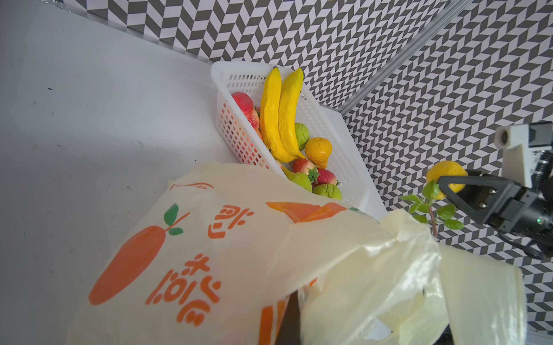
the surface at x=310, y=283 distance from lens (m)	0.078
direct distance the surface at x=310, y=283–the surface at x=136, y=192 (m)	0.289
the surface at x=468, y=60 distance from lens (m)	0.617
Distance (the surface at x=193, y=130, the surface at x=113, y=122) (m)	0.107
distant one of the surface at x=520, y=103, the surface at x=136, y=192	surface at x=520, y=103
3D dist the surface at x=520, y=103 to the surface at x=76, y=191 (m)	0.981
